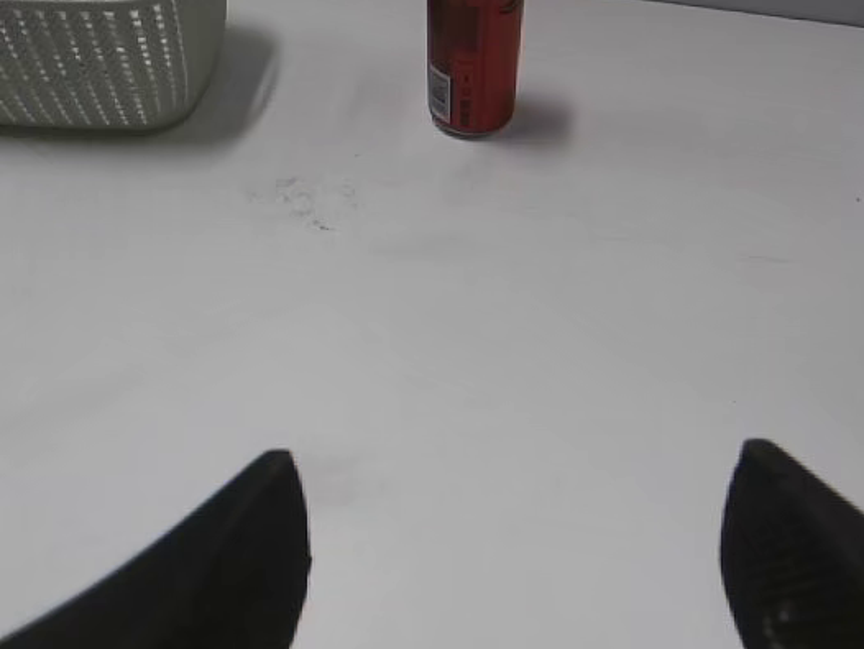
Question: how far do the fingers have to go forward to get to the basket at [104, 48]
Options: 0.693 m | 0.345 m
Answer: 0.345 m

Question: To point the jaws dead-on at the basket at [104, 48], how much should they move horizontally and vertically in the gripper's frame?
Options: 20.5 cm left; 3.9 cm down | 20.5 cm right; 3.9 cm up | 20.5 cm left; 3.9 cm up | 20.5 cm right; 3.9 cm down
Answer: 20.5 cm left; 3.9 cm up

